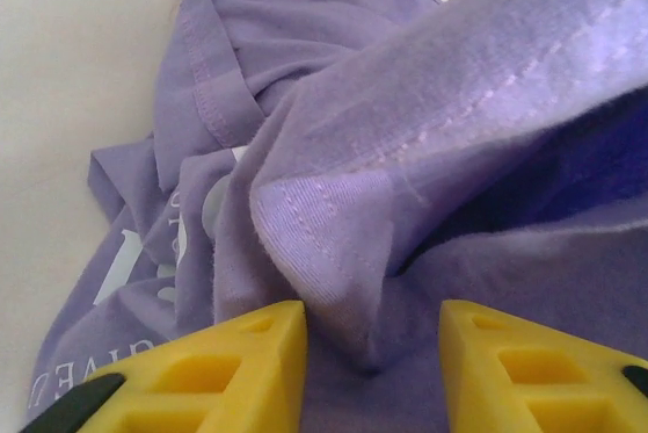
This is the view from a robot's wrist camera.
Up/down to aim the jaws at the shirt at (330, 224) (camera frame): up
left/right shift for the shirt at (330, 224): left by 0.8 centimeters
